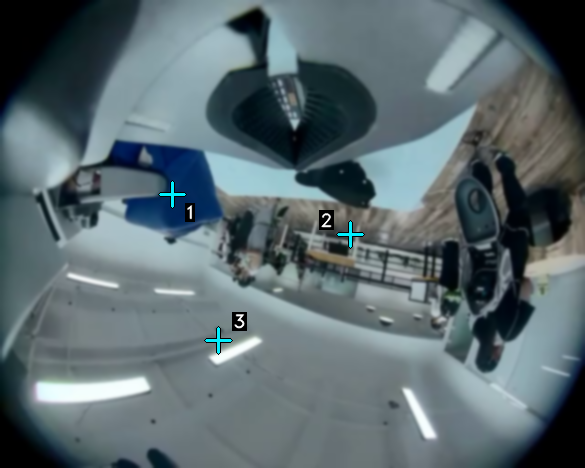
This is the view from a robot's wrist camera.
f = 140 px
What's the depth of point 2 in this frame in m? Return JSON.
{"answer_m": 3.17}
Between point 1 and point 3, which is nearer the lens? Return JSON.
{"answer": "point 1"}
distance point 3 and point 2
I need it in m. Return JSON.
{"answer_m": 4.16}
